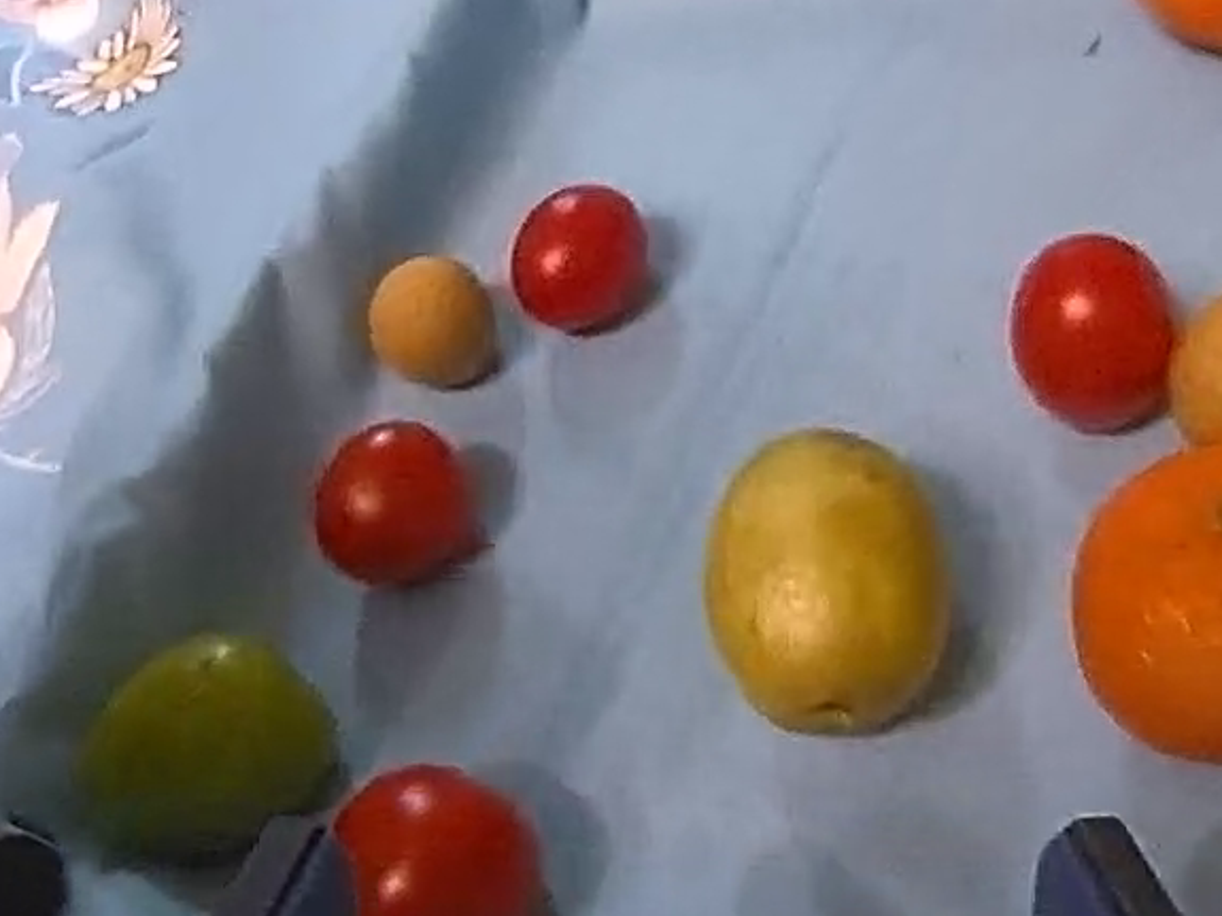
> Right or left? Which way must the small red fruit at (387, 504) be moved for it to appear horizontally centred in the photo?
right
> Given a maximum jaw aperture of 1.7 cm, is the small red fruit at (387, 504) too wide to be grasped between the jaws? (Y/N)
Y
